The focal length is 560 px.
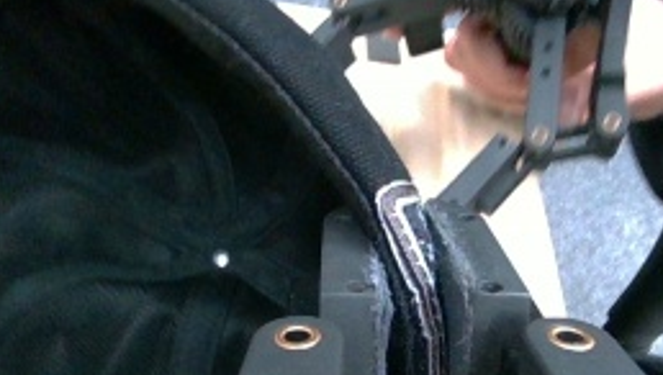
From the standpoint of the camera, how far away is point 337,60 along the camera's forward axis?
0.740 ft

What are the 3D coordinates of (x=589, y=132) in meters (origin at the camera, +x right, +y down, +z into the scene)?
(0.084, -0.018, 0.180)

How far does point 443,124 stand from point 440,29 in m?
0.086

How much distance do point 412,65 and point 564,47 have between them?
0.152 meters

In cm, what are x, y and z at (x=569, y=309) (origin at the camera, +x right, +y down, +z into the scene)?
(45.3, 23.3, 103.6)

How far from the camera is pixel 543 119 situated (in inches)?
7.04

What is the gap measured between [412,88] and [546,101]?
0.147 m

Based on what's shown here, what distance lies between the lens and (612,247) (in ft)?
3.728

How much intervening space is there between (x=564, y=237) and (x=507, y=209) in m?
0.933

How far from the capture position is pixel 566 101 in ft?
0.651

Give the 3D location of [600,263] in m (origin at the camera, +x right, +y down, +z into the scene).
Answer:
(0.547, 0.155, 1.109)

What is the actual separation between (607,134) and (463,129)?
5.51 inches

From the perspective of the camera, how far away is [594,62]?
20.4 centimetres

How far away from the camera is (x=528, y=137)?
0.178 metres

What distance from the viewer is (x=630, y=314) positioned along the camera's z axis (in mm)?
479

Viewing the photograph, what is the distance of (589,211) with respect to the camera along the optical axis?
3.863ft

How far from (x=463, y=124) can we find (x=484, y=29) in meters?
0.083

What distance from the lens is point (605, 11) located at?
188 millimetres
